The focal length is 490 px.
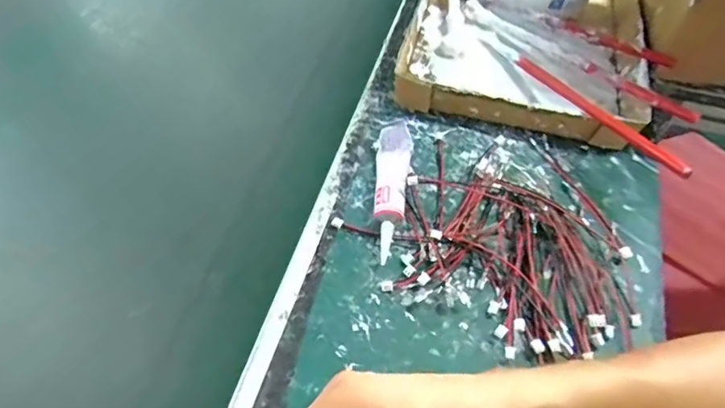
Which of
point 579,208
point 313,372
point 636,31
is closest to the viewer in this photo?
point 313,372

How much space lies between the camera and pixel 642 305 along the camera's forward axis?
1.248 ft

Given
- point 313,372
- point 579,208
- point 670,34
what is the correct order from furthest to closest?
point 670,34 → point 579,208 → point 313,372

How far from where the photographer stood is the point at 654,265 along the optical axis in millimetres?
398

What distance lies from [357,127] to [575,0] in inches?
12.49

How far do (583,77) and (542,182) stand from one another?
0.167 metres

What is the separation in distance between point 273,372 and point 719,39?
2.264ft

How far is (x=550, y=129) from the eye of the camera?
1.550 feet

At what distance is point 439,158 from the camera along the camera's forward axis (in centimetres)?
46.1

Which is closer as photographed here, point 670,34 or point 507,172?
point 507,172

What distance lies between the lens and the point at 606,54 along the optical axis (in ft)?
1.837

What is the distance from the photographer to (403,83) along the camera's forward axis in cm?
47.9

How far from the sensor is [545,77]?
1.623 ft

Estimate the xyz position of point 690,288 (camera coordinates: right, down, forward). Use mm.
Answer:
(571, 147, 861)

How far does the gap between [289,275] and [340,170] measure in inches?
4.39

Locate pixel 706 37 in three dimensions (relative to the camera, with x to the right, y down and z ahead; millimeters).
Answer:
(452, -218, 648)

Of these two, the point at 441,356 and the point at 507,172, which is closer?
the point at 441,356

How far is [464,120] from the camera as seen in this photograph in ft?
1.610

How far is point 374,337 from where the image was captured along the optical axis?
1.189ft

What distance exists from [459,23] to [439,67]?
7.5cm

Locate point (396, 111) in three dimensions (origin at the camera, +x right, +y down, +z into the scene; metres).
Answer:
(0.034, -0.093, 0.498)

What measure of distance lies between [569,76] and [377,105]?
0.212 m

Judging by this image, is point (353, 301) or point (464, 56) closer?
point (353, 301)
